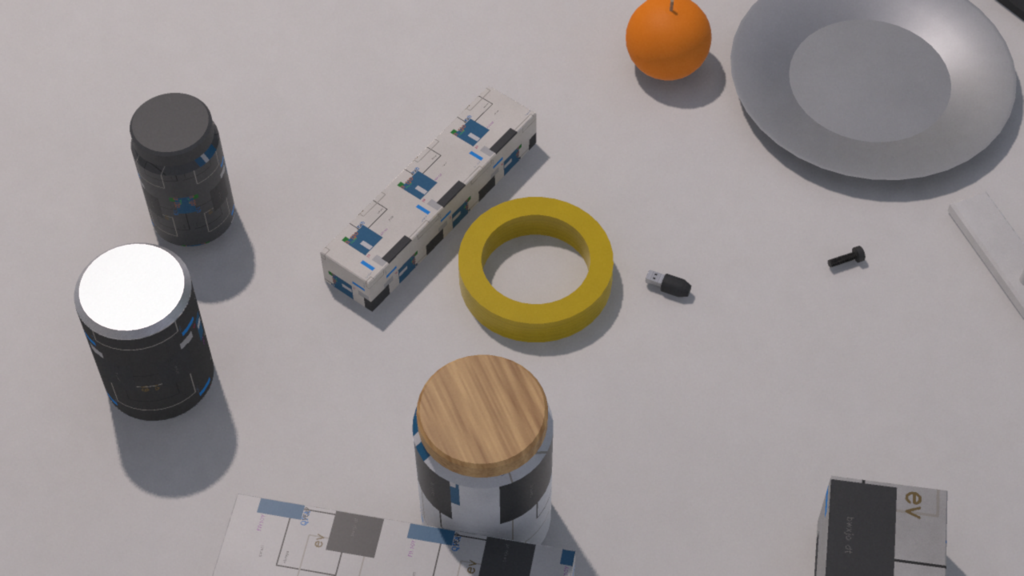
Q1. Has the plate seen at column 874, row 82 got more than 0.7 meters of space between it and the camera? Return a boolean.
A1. True

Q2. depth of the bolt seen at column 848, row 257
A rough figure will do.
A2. 1.3 meters

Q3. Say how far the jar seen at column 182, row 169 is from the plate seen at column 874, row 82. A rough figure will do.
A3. 0.5 meters

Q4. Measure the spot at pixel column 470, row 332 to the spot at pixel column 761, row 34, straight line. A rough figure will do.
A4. 0.3 meters

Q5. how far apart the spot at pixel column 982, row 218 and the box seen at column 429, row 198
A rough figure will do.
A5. 0.4 meters

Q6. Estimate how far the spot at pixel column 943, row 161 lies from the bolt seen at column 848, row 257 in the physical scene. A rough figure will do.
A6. 0.1 meters

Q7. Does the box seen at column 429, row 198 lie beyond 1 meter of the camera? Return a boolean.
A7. True

